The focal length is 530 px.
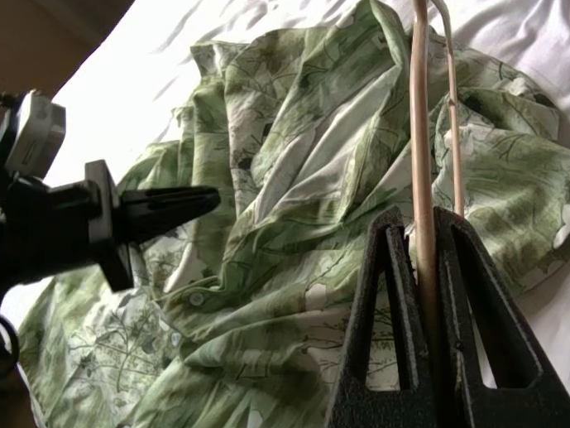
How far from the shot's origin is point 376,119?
1.488 feet

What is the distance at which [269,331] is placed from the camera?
43.7 cm

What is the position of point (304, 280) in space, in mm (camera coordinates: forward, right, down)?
(458, 18, 57)

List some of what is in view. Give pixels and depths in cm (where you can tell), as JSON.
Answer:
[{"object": "cream wire hanger", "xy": [418, 111]}, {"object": "shirt", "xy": [312, 153], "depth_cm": 53.0}]

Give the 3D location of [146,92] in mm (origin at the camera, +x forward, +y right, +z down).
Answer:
(786, -185, -165)

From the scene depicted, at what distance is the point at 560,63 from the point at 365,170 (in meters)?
0.182

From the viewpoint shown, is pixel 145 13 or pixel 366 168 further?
pixel 145 13

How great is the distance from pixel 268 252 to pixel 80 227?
16.0 cm

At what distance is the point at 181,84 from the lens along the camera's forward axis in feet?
2.478

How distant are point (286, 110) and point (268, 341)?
25.3 centimetres

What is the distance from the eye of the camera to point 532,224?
1.180 ft

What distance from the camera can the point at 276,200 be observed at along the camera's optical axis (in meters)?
0.541

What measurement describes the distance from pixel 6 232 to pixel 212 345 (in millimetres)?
169

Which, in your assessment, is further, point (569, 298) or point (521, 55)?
point (521, 55)

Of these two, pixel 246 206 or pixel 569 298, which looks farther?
pixel 246 206

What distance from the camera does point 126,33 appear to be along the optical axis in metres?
0.878

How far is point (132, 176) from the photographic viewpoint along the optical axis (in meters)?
0.679

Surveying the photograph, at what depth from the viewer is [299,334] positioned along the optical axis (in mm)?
432
